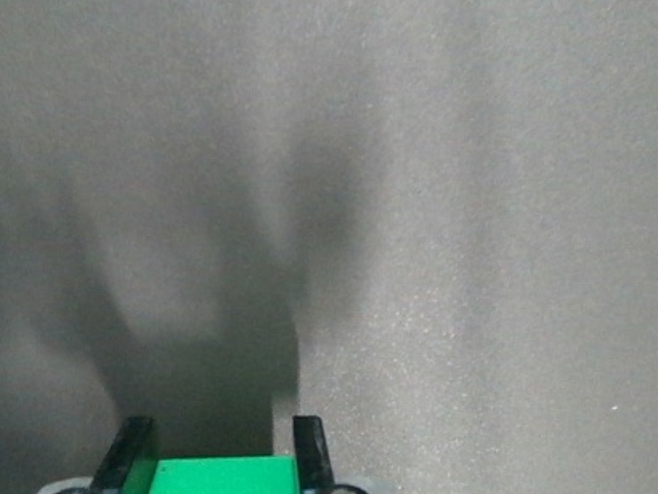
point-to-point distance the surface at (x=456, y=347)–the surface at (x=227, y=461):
7 centimeters
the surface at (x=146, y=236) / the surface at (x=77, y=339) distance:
3 centimeters
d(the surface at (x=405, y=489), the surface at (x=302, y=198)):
9 centimeters
